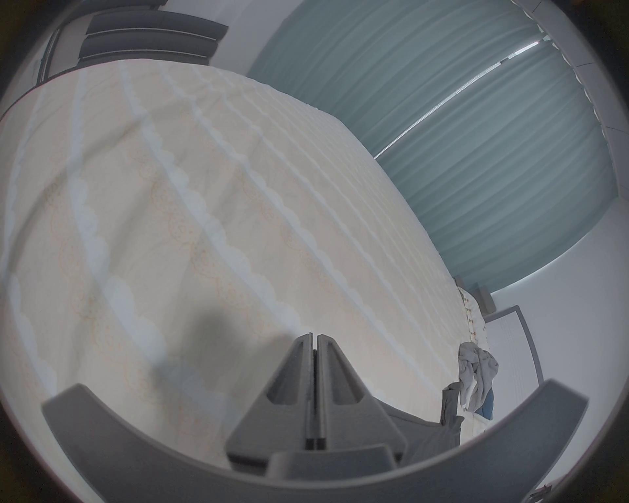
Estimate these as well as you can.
Query: How far apart, point to point, are the spot at (x=280, y=225) and the spot at (x=460, y=276)? (Unit: cm)
Result: 190 cm.
Query: How far is the spot at (x=406, y=362) from me, looking through this camera? (Unit: cm)
Result: 20 cm.
Query: Please estimate how far the spot at (x=184, y=182) lies from the spot at (x=279, y=238). (Unit: cm)
Result: 10 cm.
Query: closer one? the spot at (x=460, y=276) / the spot at (x=280, y=225)
Result: The spot at (x=280, y=225).
Query: The spot at (x=209, y=286): less than 6 cm from camera? Reply YES or NO.
Result: NO.
